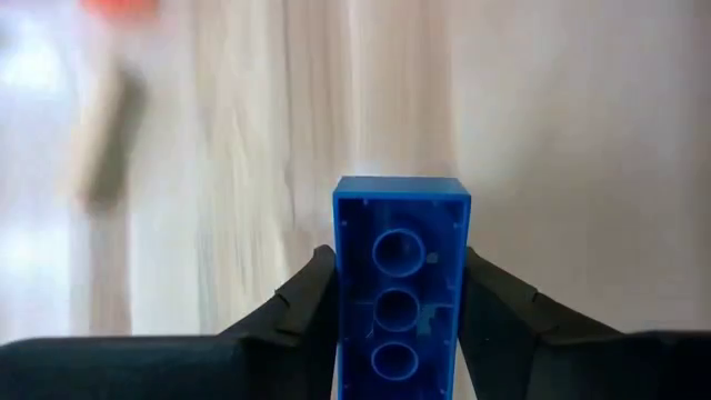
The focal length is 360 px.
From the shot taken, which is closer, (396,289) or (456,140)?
(396,289)

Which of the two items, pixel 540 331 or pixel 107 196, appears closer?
pixel 540 331

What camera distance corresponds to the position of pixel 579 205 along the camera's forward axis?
0.454ft

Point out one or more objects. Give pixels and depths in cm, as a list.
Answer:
- blue brick [401, 283]: 8.9 cm

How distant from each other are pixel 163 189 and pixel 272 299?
0.14 metres

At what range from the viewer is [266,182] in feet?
0.56

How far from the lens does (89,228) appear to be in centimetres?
19.5

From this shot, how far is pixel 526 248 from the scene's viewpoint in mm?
143

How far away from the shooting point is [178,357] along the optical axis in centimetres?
3.6

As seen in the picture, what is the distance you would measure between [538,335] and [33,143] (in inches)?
10.52

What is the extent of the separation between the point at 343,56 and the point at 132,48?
0.12m

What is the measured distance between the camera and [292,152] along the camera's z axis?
6.56 inches

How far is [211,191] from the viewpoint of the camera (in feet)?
0.58

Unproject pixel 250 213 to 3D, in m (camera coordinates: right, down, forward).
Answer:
(-0.052, 0.005, 0.172)

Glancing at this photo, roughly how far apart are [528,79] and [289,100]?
0.10 m

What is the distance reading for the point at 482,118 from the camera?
0.482 feet

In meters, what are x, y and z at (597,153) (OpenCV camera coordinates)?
(0.092, -0.019, 0.137)

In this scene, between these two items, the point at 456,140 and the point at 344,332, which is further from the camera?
the point at 456,140
